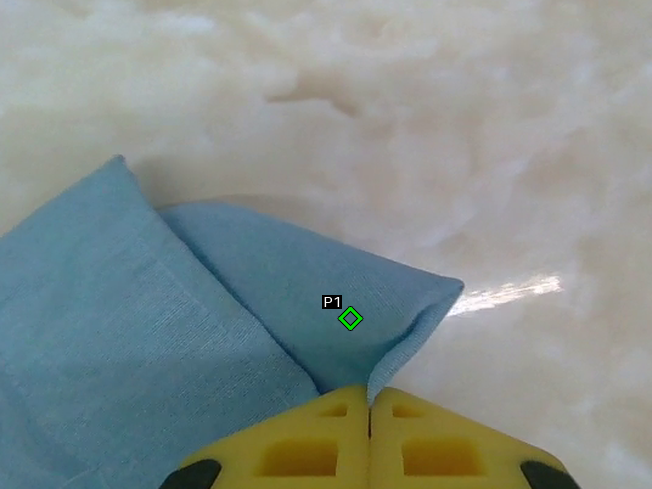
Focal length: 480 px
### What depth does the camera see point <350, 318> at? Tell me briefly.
Somewhere near 12.1 cm.

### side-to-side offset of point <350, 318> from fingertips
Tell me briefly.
0.5 cm left.

